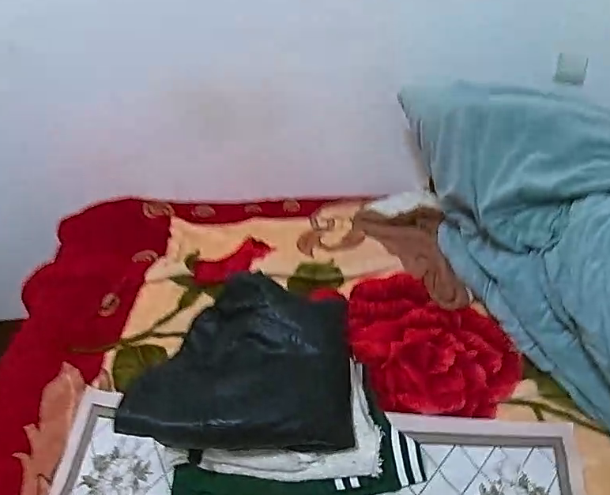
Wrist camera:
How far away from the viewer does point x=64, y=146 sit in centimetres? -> 131 cm
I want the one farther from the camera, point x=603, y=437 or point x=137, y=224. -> Point x=137, y=224
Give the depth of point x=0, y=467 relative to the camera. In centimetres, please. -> 78 cm
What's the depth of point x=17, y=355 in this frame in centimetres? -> 101 cm
